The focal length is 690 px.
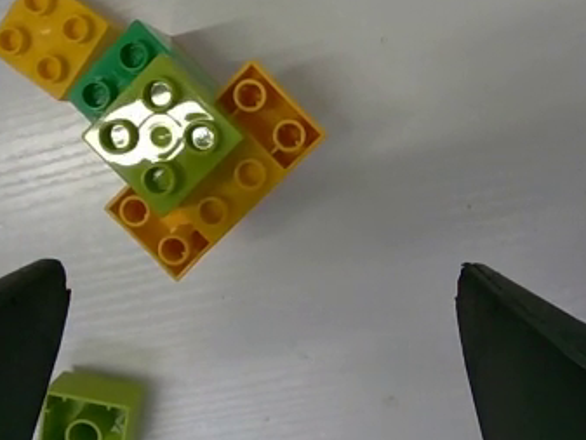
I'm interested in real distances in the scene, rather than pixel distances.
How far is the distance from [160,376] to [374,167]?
0.113 m

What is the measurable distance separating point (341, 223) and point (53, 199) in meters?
0.107

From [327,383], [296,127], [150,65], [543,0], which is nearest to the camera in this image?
[150,65]

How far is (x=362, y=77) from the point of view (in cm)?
24.0

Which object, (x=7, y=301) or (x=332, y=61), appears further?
(x=332, y=61)

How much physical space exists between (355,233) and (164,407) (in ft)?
0.326

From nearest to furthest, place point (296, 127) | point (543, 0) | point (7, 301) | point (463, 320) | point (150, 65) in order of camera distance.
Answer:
point (7, 301) → point (463, 320) → point (150, 65) → point (296, 127) → point (543, 0)

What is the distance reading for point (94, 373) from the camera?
262mm

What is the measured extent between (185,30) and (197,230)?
0.079 m

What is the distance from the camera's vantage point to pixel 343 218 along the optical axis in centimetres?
24.9

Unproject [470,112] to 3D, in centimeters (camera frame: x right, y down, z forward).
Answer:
(6.3, -3.8, 24.1)

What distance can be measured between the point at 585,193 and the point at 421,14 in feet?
0.283

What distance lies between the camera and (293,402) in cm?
26.1

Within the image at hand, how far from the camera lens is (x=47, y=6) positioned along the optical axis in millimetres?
220

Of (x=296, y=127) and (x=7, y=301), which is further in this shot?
(x=296, y=127)

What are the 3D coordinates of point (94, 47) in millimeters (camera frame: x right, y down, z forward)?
(-67, -58, 226)

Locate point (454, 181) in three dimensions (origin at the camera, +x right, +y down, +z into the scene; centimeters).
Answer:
(5.8, -1.4, 24.5)

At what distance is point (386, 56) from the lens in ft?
0.783

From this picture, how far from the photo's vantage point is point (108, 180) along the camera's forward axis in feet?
0.821

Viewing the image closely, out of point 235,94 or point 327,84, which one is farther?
point 327,84

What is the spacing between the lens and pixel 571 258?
0.248 m

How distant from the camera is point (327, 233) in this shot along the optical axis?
0.250 metres

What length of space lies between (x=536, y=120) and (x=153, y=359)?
165 millimetres
